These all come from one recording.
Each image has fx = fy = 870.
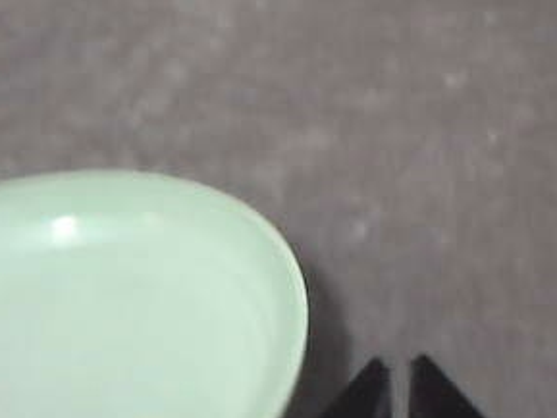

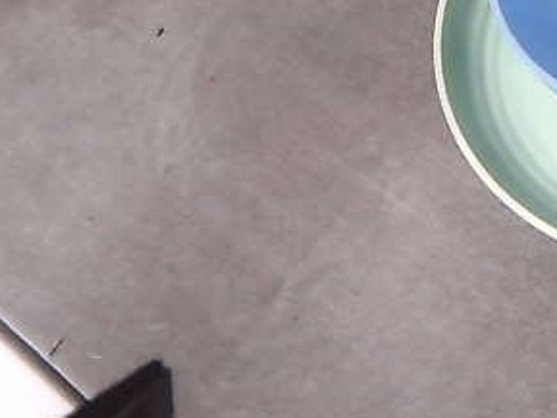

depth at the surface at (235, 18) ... 16.9 inches.
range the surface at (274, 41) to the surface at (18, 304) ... 6.8 inches.
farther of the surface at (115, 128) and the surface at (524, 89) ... The surface at (115, 128).
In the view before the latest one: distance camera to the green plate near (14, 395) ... 12.2 inches.
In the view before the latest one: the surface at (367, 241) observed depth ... 14.0 inches.
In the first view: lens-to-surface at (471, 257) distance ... 13.3 inches.
